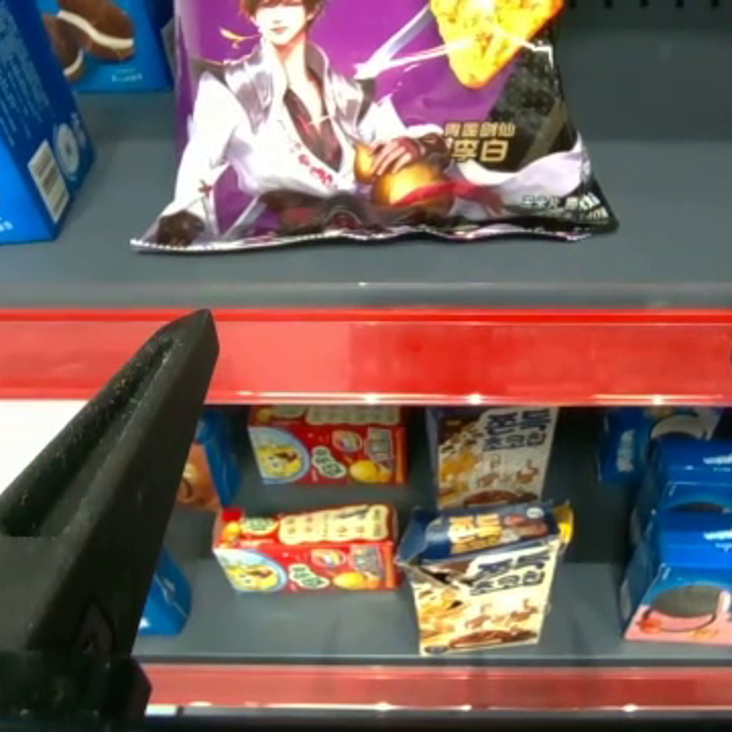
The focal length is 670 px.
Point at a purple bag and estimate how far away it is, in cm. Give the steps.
Position in the image: (373, 123)
Endpoints: (186, 126), (574, 126)
Size in the image = 574 - 186 = 388 px
Actual size ≈ 14.6 cm
Distance from the camera = focal length · actual size / size in the image = 670 · 14.6 / 388 = 25.2 cm
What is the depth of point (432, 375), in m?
0.265
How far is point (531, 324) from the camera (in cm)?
25.6
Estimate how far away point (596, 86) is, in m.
0.397
